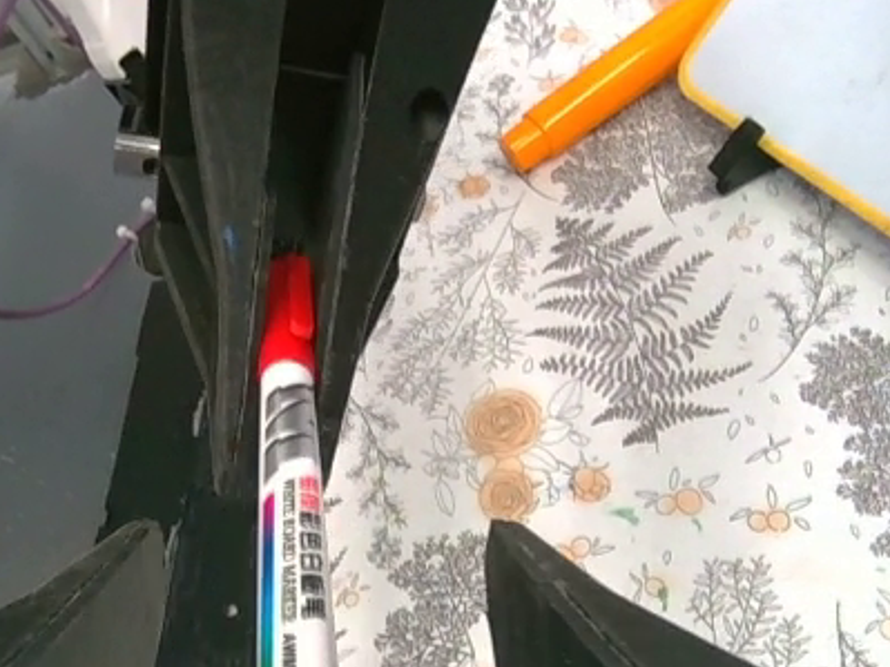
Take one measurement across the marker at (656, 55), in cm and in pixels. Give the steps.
Real size ≈ 3.2 cm
Edge pixels: (636, 29), (671, 73)
Size in the image = √((671 − 636)² + (73 − 29)²) = 56 px
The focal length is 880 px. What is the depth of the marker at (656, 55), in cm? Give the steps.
Distance from the camera = focal length × real size ÷ size in the image = 880 × 3.2 ÷ 56 = 50.3 cm
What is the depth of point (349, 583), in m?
0.431
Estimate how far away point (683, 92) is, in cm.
51.5
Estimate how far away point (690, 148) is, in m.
0.490
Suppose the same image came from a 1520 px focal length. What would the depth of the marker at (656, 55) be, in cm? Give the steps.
Distance from the camera = focal length × real size ÷ size in the image = 1520 × 3.2 ÷ 56 = 86.9 cm
